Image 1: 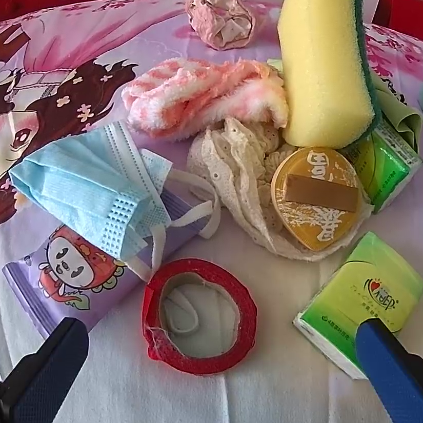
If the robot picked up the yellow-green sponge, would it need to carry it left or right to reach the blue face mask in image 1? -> left
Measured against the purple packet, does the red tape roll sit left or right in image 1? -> right
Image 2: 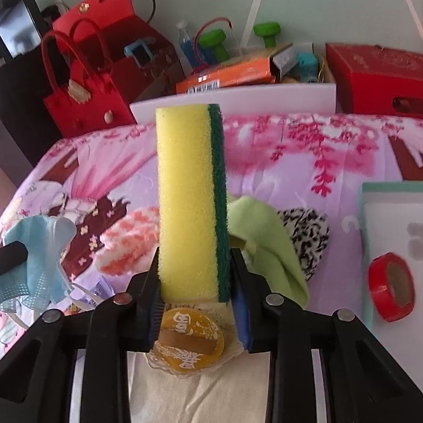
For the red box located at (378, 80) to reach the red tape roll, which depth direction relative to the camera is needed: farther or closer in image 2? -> closer
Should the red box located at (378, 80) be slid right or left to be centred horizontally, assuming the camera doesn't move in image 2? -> left
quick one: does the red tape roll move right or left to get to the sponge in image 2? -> left
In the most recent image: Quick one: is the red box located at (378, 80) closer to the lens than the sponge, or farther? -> farther
